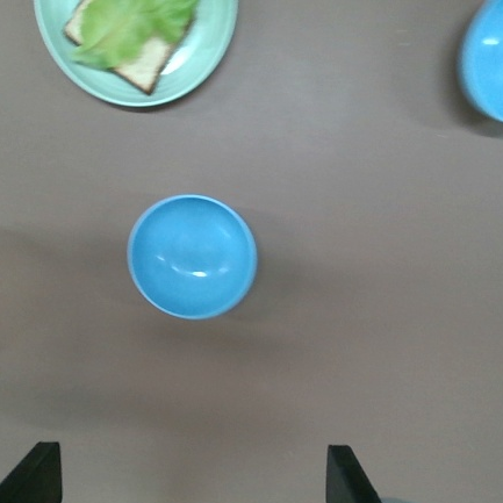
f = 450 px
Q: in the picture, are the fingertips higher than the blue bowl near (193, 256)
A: No.
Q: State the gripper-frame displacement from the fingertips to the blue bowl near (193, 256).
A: To get to the blue bowl near (193, 256): 27 mm left, 62 mm up and 371 mm forward.
